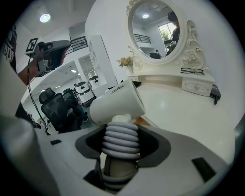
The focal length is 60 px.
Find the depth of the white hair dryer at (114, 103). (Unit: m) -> Roughly 0.10 m.
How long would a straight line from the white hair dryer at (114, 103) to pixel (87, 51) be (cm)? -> My estimate is 381 cm.
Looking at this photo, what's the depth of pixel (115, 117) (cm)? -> 10 cm from the camera.
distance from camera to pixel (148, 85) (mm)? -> It's roughly 435 mm from the lens.
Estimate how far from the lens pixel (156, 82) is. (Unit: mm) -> Close to 436 mm.
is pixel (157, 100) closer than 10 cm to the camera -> no
